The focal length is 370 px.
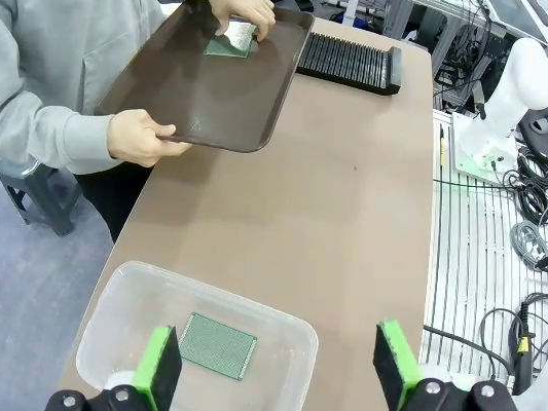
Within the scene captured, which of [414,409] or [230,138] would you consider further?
[230,138]

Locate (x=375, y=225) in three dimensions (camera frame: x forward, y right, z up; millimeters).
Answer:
(722, 203, -39)

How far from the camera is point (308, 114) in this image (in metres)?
0.853

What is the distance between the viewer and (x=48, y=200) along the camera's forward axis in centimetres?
138.4

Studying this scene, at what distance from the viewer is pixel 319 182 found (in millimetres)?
760

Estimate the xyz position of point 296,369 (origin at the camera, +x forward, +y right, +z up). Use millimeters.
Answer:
(536, 35, -253)

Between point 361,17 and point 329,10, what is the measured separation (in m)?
0.281

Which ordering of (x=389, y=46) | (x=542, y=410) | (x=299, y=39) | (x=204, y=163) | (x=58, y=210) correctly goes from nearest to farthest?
(x=542, y=410) → (x=299, y=39) → (x=204, y=163) → (x=389, y=46) → (x=58, y=210)

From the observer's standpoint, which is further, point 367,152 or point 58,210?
point 58,210

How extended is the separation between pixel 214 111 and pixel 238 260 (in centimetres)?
26.4

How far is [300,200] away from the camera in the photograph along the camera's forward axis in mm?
733

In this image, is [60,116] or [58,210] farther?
[58,210]

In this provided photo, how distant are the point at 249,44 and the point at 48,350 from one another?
1449 millimetres

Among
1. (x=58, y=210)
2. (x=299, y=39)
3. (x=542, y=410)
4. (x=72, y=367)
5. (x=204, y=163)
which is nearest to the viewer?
(x=542, y=410)

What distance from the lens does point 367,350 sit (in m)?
0.594

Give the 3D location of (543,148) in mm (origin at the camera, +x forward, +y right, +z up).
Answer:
(2188, 1962, 433)

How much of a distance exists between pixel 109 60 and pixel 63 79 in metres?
0.091

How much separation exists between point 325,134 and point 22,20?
654 mm

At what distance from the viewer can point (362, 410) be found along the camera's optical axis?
1.773 ft

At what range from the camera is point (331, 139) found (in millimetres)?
822

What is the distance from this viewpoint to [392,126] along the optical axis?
2.838 feet

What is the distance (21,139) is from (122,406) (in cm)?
53.8

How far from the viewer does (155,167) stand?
2.444 feet
